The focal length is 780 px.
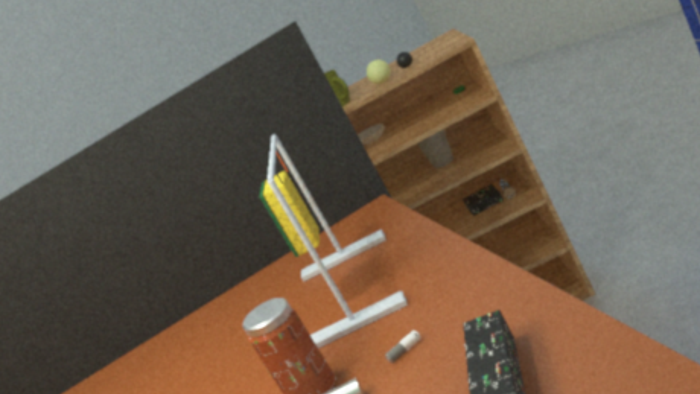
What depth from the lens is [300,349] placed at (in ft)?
3.14

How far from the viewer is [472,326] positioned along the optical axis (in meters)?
0.89

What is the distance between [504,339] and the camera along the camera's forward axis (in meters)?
0.84

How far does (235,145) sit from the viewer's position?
4.781ft

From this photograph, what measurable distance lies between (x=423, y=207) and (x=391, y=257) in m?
0.94

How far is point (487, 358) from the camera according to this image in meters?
0.82

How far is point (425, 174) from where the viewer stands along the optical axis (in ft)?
6.81

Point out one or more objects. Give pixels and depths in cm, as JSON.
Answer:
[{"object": "jar", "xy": [288, 352], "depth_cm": 95.0}, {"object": "box", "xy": [496, 390], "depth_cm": 76.7}]

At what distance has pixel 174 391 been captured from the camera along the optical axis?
121.3cm

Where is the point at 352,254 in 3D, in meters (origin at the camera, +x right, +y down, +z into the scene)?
(0.003, 0.100, 1.346)

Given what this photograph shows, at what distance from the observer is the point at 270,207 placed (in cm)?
113.4

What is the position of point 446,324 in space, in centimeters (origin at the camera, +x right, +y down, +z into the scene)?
(12.1, 16.3, 100.4)
